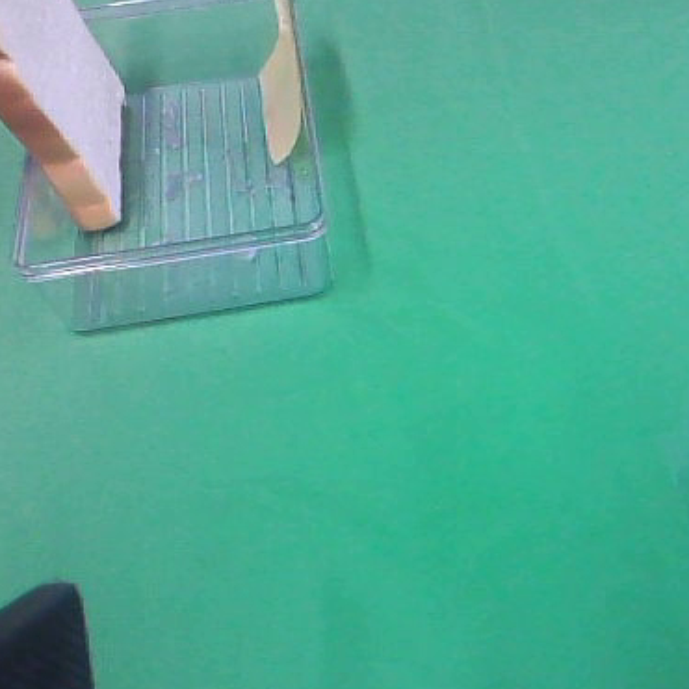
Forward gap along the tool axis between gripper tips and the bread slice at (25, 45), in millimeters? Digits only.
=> 325
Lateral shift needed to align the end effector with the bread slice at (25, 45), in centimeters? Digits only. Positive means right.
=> -16.3
